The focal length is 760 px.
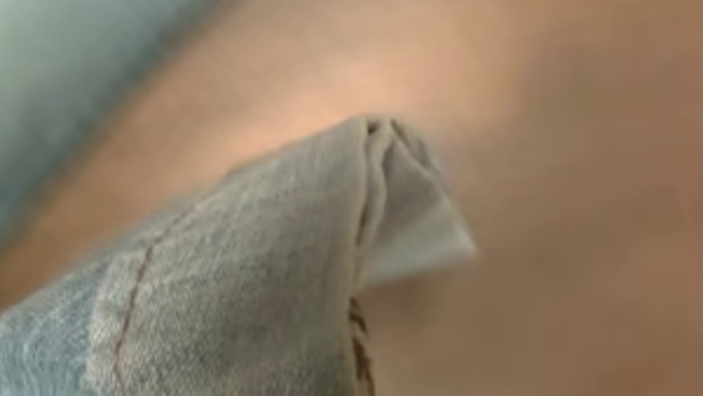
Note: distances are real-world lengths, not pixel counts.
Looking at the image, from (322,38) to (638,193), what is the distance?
149mm

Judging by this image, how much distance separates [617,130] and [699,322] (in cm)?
8.5

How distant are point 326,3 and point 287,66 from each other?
3.4 cm

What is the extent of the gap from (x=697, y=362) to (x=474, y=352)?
0.088 m

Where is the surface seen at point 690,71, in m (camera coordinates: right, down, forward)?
(0.138, -0.053, 0.342)

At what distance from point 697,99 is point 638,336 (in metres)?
0.101

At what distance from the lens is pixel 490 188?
0.343 m

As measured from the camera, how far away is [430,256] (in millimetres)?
343

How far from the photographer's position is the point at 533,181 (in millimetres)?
343

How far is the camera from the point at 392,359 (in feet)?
1.126

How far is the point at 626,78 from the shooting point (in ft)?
1.124

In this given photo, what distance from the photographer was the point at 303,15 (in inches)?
13.64

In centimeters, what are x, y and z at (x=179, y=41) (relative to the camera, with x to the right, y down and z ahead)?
(-8.1, -7.4, 34.8)

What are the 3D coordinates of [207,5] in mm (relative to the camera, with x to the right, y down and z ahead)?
(-68, -90, 347)

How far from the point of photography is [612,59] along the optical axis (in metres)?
0.343

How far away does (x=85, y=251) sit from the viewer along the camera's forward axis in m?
0.347

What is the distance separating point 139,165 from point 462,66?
0.153m

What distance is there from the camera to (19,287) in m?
0.348
